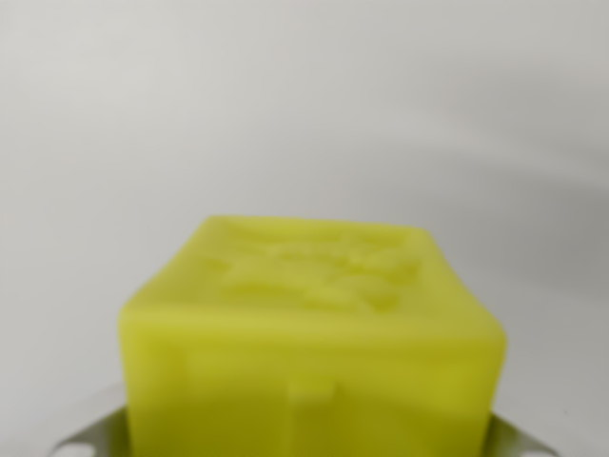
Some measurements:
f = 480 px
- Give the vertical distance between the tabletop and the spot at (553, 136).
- Measured up from the tabletop, the spot at (553, 136) is at 0.0cm.
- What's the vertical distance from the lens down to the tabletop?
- The lens's height over the tabletop is 35.9cm.
